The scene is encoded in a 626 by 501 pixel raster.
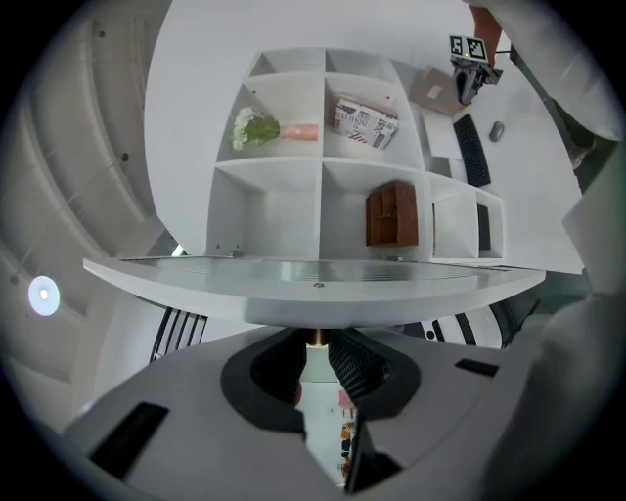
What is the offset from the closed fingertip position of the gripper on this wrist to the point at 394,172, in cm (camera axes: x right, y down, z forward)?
(22.9, -27.7, 27.0)

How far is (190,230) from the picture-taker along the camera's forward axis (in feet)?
2.781

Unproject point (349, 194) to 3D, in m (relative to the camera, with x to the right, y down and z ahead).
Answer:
(0.143, -0.221, 0.578)

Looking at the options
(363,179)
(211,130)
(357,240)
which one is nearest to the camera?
(363,179)

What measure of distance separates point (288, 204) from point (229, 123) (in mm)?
363

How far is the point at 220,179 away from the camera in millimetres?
390

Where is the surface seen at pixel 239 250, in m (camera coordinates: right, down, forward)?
(-0.301, 0.012, 0.549)

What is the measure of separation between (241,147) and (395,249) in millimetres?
654

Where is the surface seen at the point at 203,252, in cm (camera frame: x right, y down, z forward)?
(-30.3, 1.3, 34.8)

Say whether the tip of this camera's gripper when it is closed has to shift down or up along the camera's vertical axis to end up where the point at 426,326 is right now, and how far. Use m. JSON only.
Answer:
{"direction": "down", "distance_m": 0.414}

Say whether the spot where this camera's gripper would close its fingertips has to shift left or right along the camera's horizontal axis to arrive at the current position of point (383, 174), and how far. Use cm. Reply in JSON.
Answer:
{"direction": "right", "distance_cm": 20.3}

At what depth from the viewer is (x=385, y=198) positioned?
1.454ft

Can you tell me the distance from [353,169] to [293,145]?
37.2 centimetres

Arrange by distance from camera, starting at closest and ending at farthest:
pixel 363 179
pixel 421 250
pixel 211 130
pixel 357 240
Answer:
1. pixel 421 250
2. pixel 363 179
3. pixel 357 240
4. pixel 211 130

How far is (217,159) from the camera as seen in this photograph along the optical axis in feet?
1.152

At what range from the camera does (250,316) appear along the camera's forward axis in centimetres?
7.8

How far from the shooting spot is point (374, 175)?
0.414 m

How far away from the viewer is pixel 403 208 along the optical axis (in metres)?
0.402

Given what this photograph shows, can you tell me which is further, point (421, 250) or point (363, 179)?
point (363, 179)

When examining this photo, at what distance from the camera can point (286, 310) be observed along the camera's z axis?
79 millimetres

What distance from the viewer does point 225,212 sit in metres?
0.439

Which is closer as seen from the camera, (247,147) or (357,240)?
(247,147)

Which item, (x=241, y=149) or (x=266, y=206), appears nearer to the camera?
(x=241, y=149)

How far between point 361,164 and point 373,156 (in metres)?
0.346

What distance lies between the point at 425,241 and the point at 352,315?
41.5 cm

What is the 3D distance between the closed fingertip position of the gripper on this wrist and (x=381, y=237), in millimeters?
462

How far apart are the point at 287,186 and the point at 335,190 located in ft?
0.605
